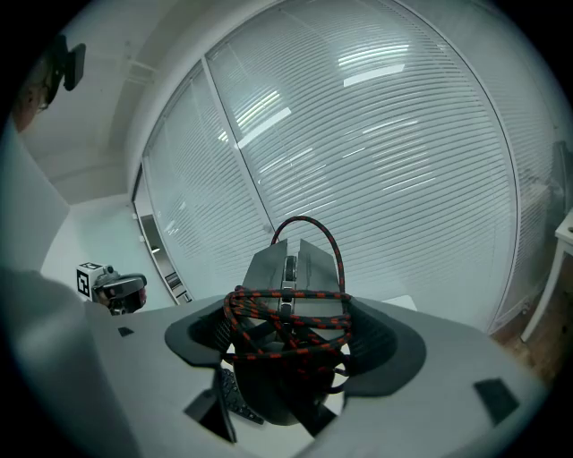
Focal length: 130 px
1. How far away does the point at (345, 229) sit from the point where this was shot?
Somewhere near 45.1 centimetres.
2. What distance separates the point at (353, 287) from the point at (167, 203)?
I'd say 131.6 centimetres.
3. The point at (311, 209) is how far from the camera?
Somewhere near 47.7 centimetres.
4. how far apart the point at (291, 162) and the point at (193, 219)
Straight line: 68.9 centimetres.
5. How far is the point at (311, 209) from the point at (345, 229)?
Somewhere around 13.9 centimetres.
